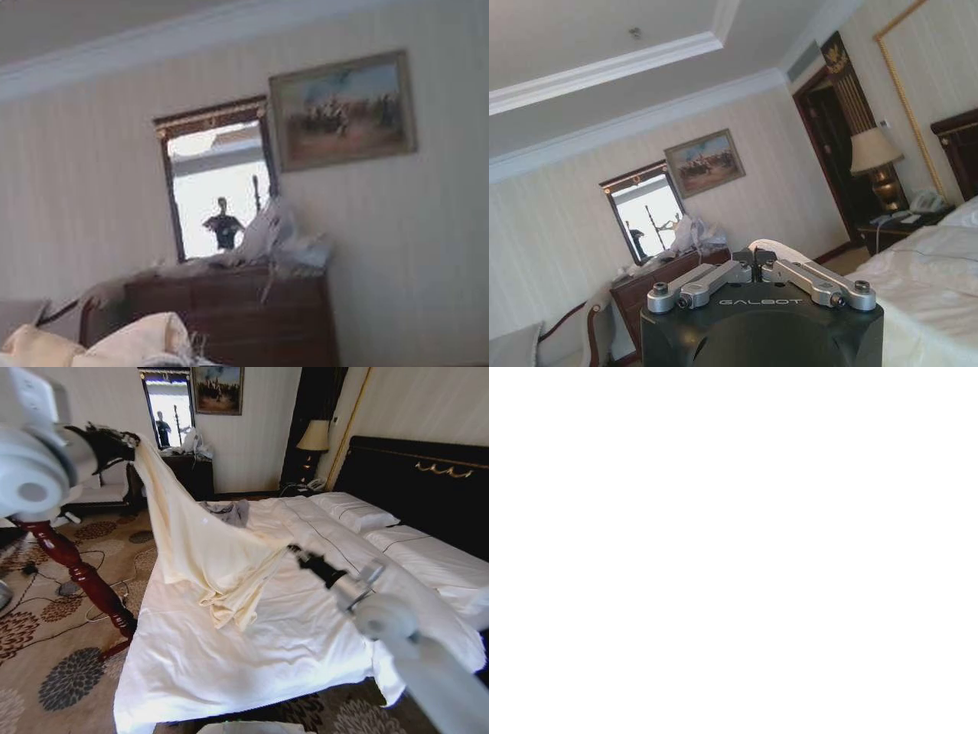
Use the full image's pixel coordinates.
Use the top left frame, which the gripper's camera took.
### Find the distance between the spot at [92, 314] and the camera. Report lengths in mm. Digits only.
3021

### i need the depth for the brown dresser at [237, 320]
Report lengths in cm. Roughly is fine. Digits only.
316

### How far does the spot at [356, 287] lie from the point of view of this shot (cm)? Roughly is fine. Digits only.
354

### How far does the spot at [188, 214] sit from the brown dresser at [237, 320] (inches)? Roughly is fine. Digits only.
33

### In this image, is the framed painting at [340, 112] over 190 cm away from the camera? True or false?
True.

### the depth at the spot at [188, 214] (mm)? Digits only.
3668

